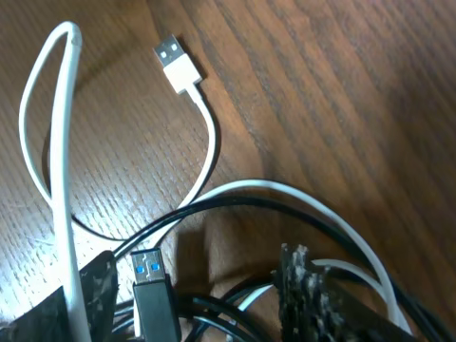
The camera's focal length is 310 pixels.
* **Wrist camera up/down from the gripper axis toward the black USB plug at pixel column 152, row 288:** down
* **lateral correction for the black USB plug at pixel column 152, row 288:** left
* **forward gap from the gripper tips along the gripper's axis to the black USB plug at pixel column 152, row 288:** 0.7 in
